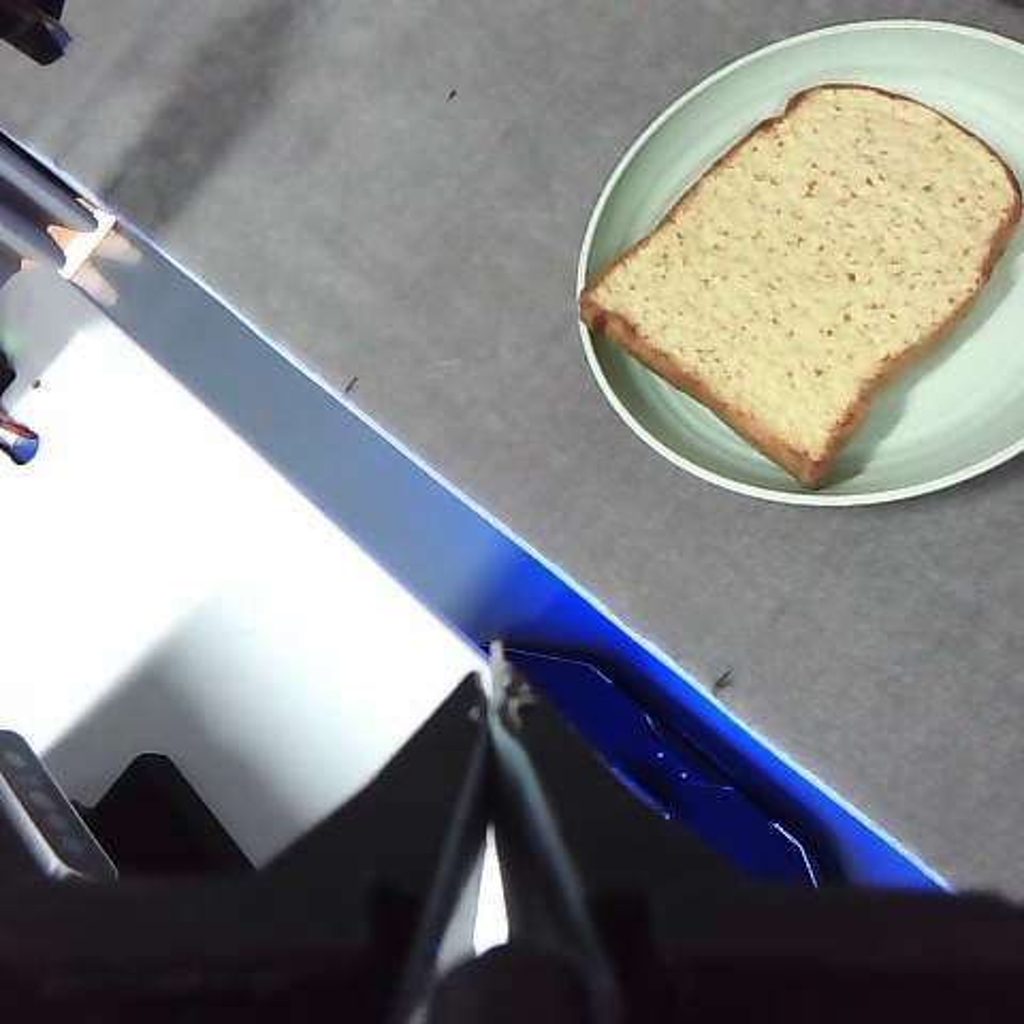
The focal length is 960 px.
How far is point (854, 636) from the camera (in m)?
0.339
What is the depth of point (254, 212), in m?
0.506
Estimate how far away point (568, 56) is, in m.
0.456
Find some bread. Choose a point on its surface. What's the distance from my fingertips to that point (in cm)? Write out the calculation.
Where the fingertips would meet: at (494, 694), depth ≈ 13.4 cm
Bread: at (835, 244), depth ≈ 35.7 cm
Forward = object depth - fingertip depth = 35.7 - 13.4 = 22.3 cm
Right of the fingertips ≈ 12.6 cm
Down from the fingertips ≈ -12.4 cm
Distance = √(forward² + right² + down²) = √(22.3² + 12.6² + (-12.4)²) = 28.5 cm
